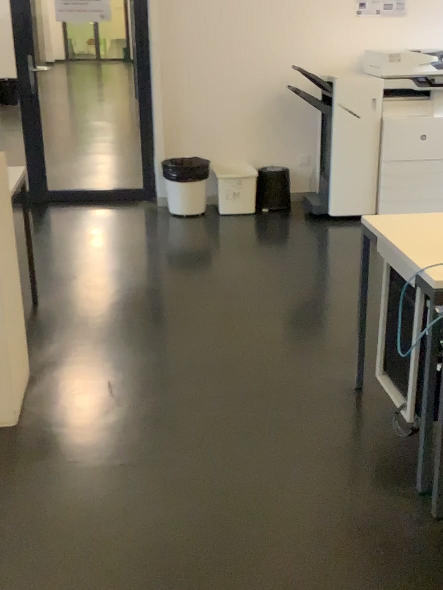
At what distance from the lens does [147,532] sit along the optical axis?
94.8 inches

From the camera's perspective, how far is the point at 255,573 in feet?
7.29

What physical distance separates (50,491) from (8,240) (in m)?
0.88

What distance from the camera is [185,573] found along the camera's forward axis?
7.31ft

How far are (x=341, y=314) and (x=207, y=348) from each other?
83cm

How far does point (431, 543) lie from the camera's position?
2320 millimetres

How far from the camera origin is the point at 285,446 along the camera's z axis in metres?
2.87

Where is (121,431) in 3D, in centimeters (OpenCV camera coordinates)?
(-37, 50, 299)

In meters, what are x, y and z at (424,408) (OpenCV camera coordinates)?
(0.62, 0.35, 2.44)

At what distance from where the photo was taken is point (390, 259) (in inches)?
103

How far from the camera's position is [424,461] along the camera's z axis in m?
2.44

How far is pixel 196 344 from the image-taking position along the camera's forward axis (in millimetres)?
3729

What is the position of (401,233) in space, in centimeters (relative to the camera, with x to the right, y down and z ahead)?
(63, -22, 279)

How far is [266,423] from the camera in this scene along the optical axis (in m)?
3.02
